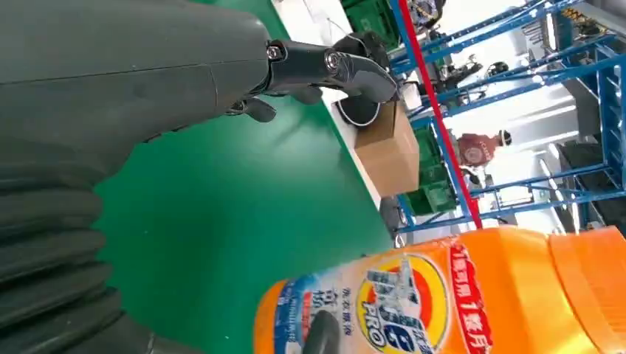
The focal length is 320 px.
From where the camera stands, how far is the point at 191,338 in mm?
355
